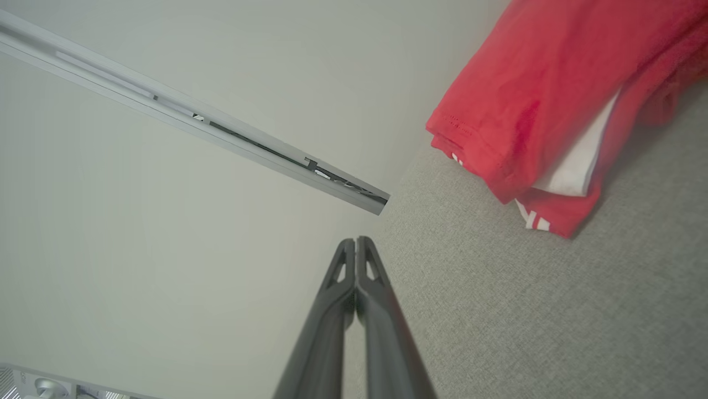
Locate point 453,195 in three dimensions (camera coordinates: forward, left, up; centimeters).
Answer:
(27.7, -10.3, 0.4)

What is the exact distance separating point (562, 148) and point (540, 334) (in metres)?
0.108

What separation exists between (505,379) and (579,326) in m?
0.055

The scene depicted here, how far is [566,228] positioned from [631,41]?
0.342 feet

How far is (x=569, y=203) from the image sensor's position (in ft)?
0.520

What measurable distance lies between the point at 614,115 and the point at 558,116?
0.026 metres

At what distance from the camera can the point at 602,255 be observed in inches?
5.55

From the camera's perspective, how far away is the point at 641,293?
11.9 cm

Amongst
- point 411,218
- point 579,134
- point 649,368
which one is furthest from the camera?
point 411,218

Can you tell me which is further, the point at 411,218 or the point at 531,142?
the point at 411,218

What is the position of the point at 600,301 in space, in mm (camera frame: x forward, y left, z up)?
(134, -127, -52)

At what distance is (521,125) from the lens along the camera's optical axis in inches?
6.59

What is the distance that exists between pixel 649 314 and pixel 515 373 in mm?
76

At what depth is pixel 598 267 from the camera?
0.140 metres

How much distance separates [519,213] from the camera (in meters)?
0.197

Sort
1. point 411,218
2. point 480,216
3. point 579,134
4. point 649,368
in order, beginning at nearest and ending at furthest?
point 649,368 < point 579,134 < point 480,216 < point 411,218

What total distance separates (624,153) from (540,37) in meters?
0.087

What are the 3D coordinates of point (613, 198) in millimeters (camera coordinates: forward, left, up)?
(145, -145, 0)

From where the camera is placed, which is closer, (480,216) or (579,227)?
(579,227)

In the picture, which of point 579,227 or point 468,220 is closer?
point 579,227

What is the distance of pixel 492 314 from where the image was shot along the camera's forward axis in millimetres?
185

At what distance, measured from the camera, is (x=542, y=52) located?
0.166 m

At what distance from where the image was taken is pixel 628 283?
4.96 inches
